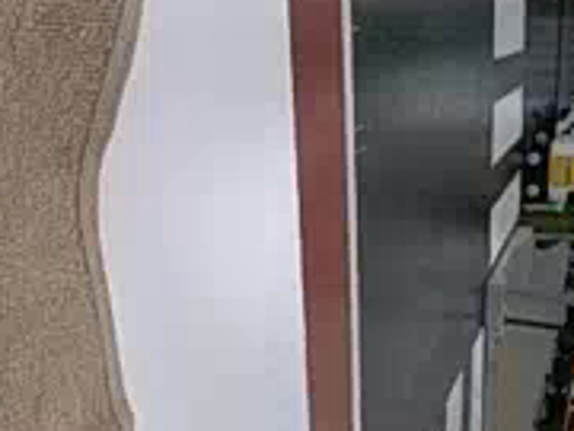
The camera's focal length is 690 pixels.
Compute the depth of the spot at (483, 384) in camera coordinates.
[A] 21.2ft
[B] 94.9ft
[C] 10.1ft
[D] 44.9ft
A
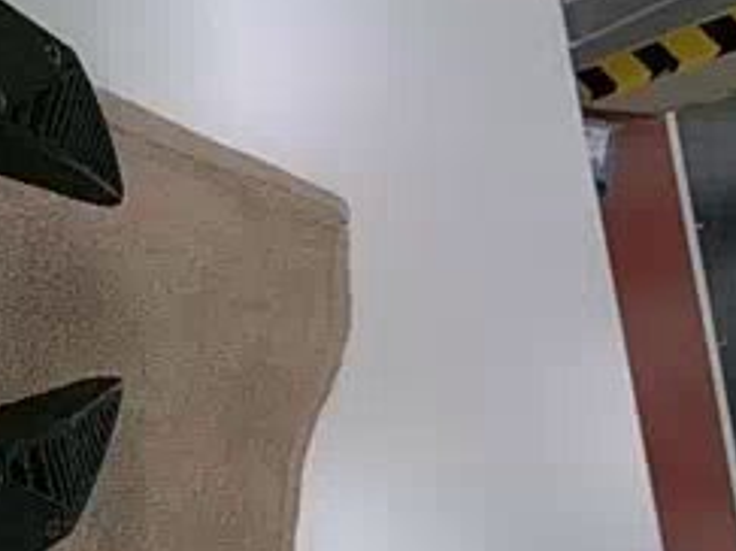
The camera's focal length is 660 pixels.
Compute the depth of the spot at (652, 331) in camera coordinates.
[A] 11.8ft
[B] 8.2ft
B
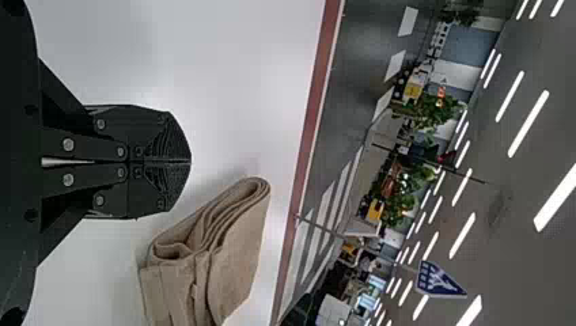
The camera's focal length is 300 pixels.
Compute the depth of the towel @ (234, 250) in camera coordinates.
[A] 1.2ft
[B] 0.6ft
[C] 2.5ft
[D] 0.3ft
A
